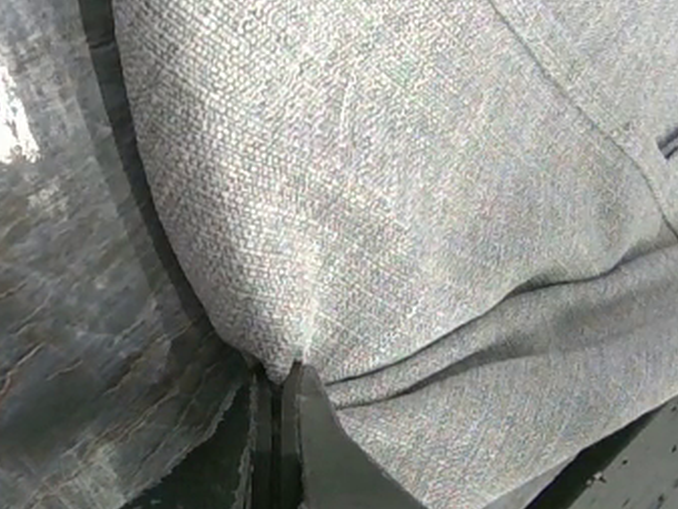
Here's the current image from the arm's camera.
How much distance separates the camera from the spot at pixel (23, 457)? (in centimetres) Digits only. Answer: 12.0
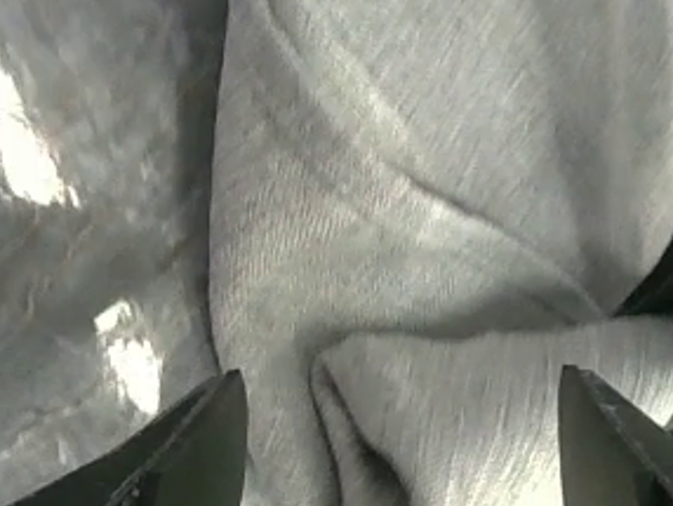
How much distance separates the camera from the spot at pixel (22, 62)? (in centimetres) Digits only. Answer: 15.2
